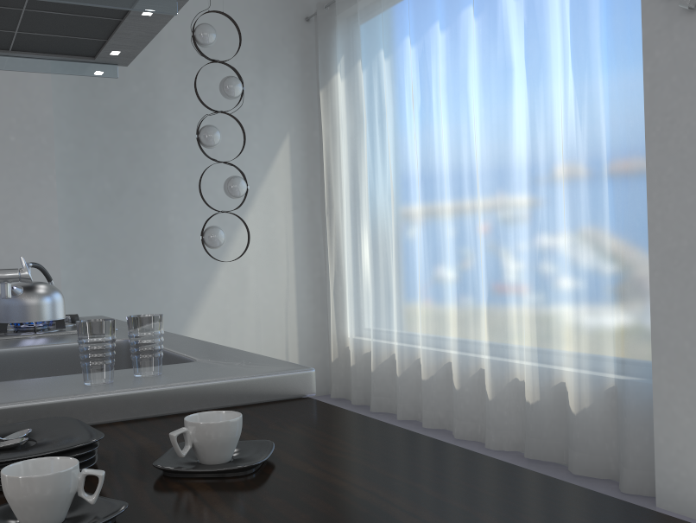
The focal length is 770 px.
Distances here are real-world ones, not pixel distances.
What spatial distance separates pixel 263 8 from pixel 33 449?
5.59 metres

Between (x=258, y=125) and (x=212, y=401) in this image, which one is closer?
(x=212, y=401)

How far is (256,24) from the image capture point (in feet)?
19.9

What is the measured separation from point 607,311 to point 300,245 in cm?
304

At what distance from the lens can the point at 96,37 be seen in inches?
120

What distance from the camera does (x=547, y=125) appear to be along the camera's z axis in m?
3.94

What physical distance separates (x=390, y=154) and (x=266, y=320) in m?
1.75

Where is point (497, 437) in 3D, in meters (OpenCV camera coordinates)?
(0.84, 0.99, 4.29)

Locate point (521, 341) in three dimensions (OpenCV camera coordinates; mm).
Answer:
(940, 437, 4174)

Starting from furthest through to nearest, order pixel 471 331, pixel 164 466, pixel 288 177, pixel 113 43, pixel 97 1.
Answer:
pixel 288 177
pixel 471 331
pixel 113 43
pixel 97 1
pixel 164 466

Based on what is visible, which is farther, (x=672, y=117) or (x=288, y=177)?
(x=288, y=177)

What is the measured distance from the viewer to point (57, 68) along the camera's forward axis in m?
3.29

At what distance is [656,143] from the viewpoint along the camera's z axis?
3.26m

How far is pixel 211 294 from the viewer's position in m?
5.85

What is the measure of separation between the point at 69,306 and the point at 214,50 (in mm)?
2217

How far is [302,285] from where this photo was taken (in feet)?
20.4

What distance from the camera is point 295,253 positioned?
6192 millimetres

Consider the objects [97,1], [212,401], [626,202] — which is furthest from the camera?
[626,202]

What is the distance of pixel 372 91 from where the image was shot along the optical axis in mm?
5398

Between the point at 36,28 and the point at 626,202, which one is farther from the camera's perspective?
the point at 626,202

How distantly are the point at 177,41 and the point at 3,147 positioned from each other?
72.7 inches

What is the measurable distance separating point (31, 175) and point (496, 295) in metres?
2.77

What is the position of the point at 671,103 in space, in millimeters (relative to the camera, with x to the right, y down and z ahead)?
(1325, -647, 3187)
